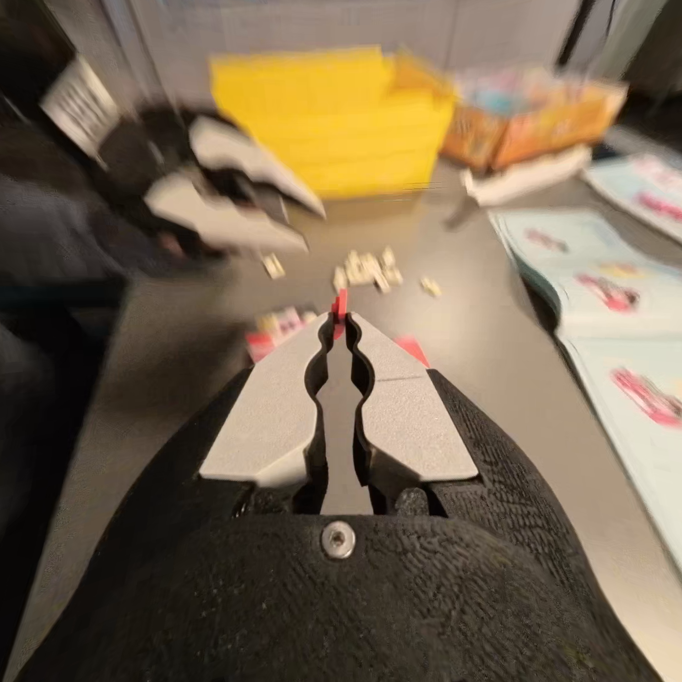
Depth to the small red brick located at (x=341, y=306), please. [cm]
Close to 14.3 cm.
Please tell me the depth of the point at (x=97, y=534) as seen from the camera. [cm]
Estimated at 16.2 cm.
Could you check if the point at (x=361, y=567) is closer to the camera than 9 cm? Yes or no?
yes
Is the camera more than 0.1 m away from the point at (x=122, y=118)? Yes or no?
yes
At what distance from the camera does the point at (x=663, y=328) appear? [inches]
Looks like 9.0 in.
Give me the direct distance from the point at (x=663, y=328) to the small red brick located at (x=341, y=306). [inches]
Close to 10.7 in.
